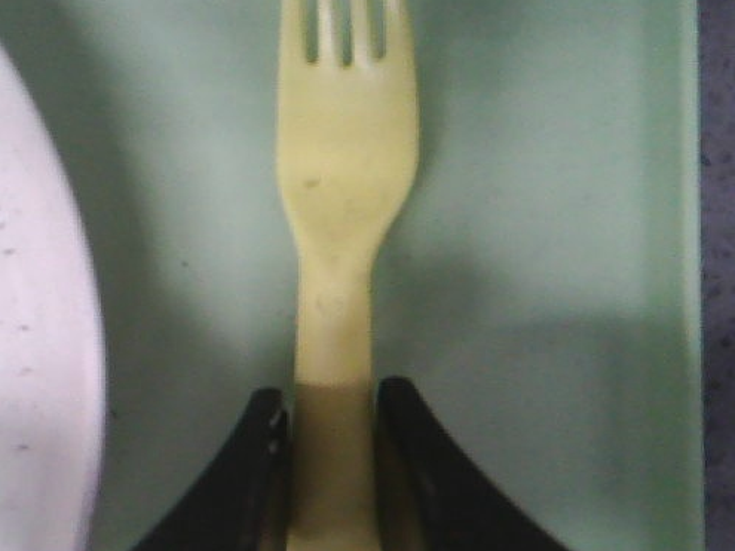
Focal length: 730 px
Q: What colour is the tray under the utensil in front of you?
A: The tray is pale green.
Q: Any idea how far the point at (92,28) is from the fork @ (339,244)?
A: 6.1 centimetres
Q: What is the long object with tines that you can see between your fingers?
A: It is a fork.
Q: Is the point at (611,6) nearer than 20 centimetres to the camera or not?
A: yes
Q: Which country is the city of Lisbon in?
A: Portugal
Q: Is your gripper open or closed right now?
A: Nearly closed, around the handle.
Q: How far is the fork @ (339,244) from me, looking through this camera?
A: 12.1 centimetres
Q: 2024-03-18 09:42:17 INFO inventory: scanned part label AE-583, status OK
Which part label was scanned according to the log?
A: AE-583
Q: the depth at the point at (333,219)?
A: 12.1 centimetres
